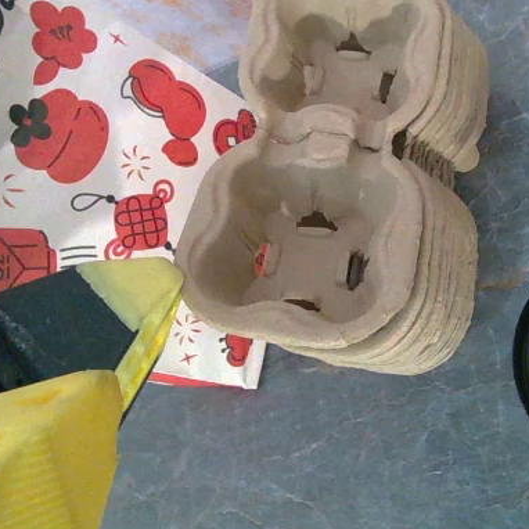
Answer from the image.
Relative to the gripper, how far over to the left or right is the brown pulp cup carrier @ 298,251? (Unit: cm) Answer in JSON. Positive means right.
=> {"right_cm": -2.4}
How far forward along the tool axis does the brown pulp cup carrier @ 298,251 sit relative to the gripper's fingertips? (Unit: cm) Answer in JSON.
=> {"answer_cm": 18.1}
